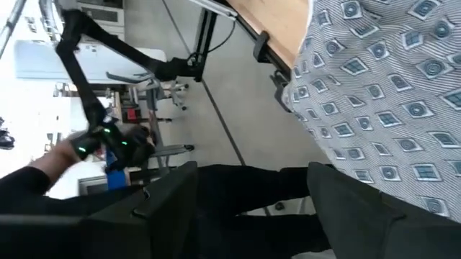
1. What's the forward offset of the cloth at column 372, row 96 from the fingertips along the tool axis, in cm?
11.7 cm
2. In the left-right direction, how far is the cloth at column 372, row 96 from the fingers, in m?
right: 0.120 m
